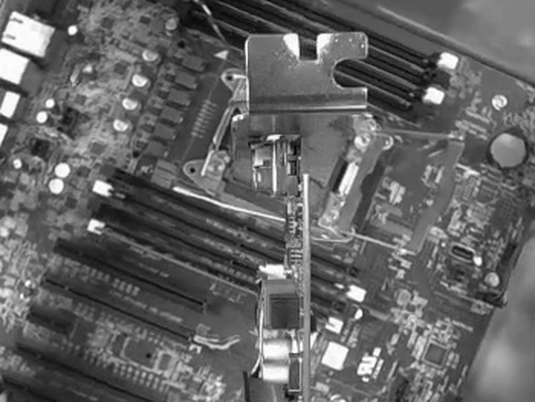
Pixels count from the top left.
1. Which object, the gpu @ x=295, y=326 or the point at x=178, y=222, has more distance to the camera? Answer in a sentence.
The point at x=178, y=222 is deeper.
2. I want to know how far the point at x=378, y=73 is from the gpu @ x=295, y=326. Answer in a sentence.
My estimate is 23.2 cm.
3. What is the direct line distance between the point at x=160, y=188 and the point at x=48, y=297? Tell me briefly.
approx 8.9 cm
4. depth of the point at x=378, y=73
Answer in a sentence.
I'd estimate 34.6 cm.
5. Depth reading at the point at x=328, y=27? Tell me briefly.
Close to 34.5 cm.
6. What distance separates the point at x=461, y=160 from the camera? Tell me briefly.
Maybe 34.7 cm.
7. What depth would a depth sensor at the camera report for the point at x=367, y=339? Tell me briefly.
Maybe 33.8 cm.
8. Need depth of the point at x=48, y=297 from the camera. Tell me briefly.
Looks like 32.8 cm.
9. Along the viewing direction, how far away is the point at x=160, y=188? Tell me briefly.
About 33.0 cm.
